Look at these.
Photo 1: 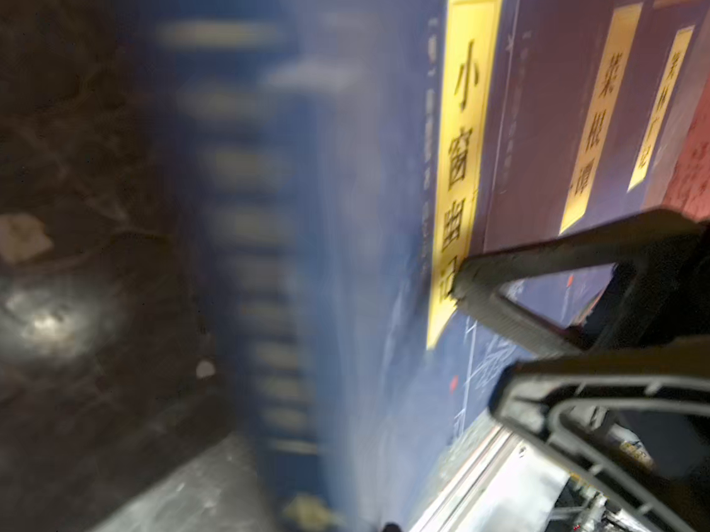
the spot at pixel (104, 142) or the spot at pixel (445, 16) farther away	The spot at pixel (445, 16).
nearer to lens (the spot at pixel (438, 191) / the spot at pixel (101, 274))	The spot at pixel (101, 274).
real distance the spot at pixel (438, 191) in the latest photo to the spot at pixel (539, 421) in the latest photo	2.4 inches.
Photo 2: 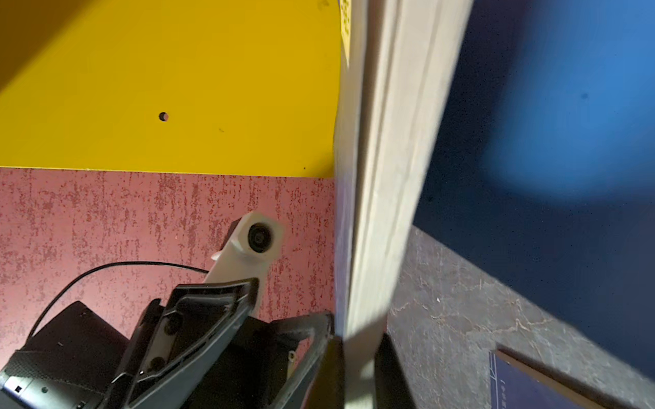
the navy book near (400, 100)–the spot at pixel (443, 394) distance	16.5 inches.
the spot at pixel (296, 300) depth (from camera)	23.6 inches.
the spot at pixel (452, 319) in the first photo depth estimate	6.1 inches.
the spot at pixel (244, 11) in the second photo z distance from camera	9.4 inches.
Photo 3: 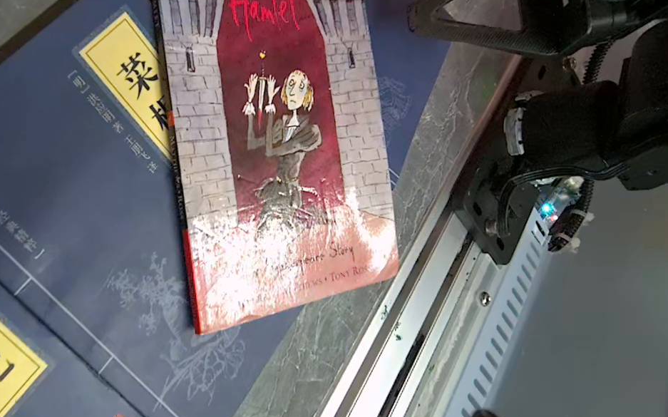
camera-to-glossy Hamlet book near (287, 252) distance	10.2 inches.
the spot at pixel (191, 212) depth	8.8 inches.
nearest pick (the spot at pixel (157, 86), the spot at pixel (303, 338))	The spot at pixel (157, 86).
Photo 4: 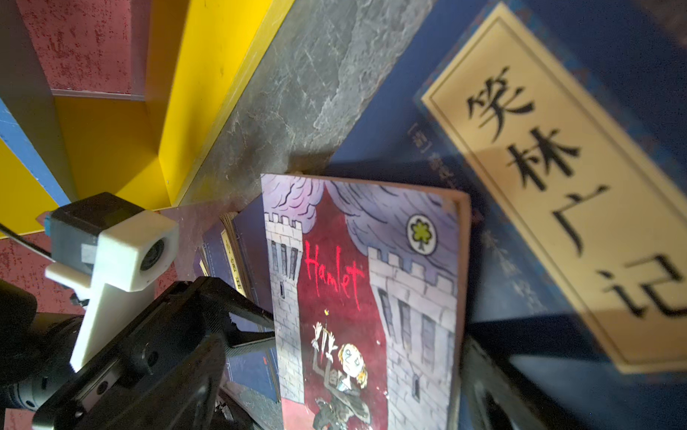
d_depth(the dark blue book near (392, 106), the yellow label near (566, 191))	1.2 inches.
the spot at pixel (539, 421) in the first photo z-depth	3.9 inches.
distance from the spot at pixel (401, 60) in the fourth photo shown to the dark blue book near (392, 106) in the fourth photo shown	0.6 inches.
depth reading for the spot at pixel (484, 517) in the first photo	14.2 inches.
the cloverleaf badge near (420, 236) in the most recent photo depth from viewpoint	3.4 inches.
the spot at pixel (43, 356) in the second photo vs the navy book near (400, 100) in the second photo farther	The spot at pixel (43, 356) in the second photo.
